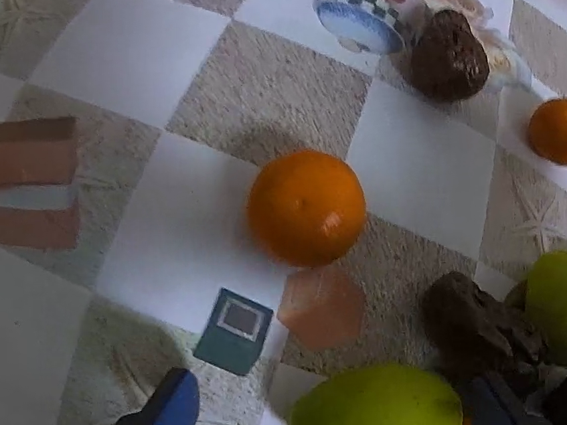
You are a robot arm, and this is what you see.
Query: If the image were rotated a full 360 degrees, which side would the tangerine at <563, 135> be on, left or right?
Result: right
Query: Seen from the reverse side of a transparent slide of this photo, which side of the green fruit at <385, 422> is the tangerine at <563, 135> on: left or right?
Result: left
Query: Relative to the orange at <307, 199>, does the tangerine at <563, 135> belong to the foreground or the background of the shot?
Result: the background
